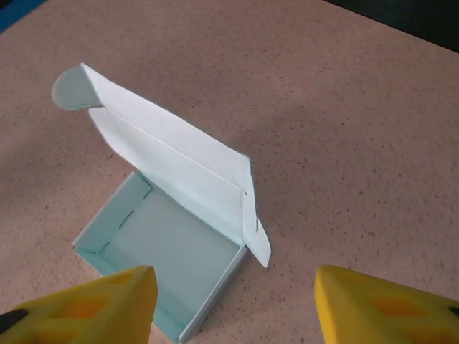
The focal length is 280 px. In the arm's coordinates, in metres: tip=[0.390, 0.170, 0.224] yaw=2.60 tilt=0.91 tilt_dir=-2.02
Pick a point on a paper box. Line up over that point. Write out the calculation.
Paper box: pixel (181, 216)
Spot straight below the gripper: (257, 298)
Offset right in the picture ≈ -0.086 m
Offset up in the picture ≈ 0.089 m
Picture right, in the arm's axes = (cos(yaw), sin(yaw)) = (cos(2.60), sin(2.60)) = (-0.857, 0.516)
Picture up, in the arm's axes = (-sin(yaw), cos(yaw)) = (-0.516, -0.857)
Move = offset right * picture right + offset up * picture up = -0.086 * (-0.857, 0.516) + 0.089 * (-0.516, -0.857) = (0.028, -0.121) m
New position = tip + move = (0.390, 0.170) + (0.028, -0.121) = (0.418, 0.049) m
Length of the move = sqrt(0.028^2 + (-0.121)^2) = 0.124 m
Lined up before moving (within 0.02 m)? 0.124 >= 0.02, so no
